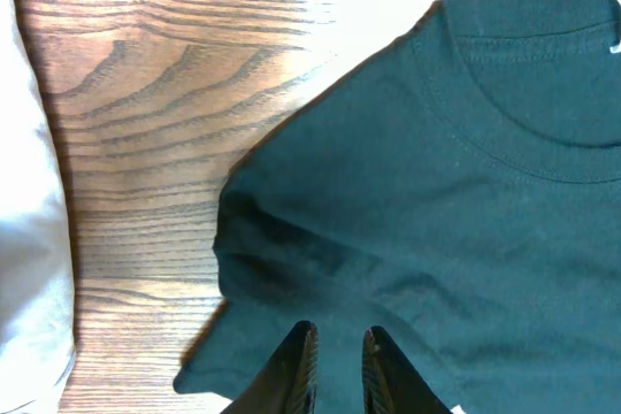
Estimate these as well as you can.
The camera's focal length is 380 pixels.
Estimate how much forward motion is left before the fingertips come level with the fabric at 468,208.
11.3 cm from the fingertips.
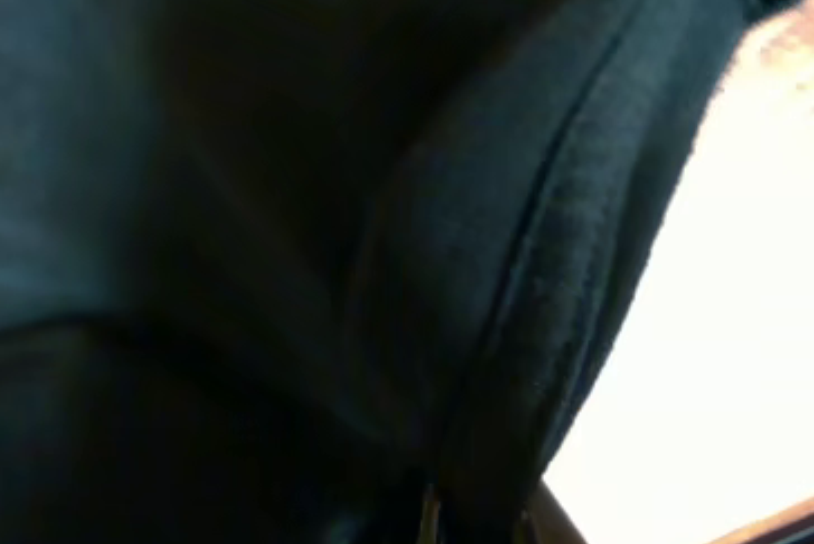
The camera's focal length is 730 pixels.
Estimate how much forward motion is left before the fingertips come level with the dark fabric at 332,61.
10.5 cm from the fingertips.
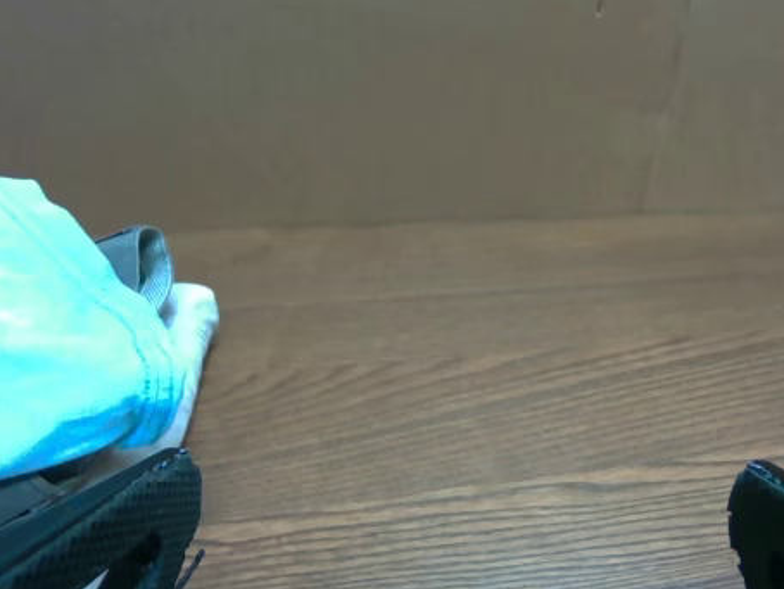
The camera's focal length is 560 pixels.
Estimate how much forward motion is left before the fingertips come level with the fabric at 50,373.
9.6 cm from the fingertips.
